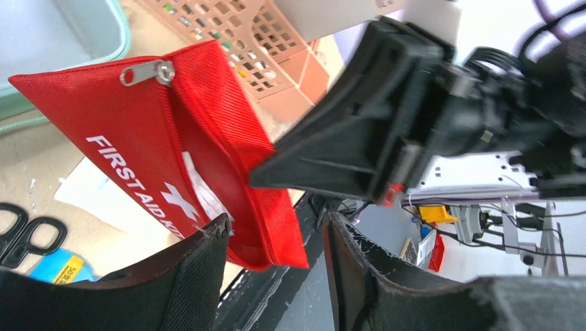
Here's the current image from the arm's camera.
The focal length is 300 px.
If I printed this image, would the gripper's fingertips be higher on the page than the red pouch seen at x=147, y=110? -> no
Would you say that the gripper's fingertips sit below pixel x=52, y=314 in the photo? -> no
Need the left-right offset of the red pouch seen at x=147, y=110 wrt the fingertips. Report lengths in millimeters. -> left: 67 mm
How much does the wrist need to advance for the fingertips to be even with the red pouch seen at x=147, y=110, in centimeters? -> ~3.9 cm
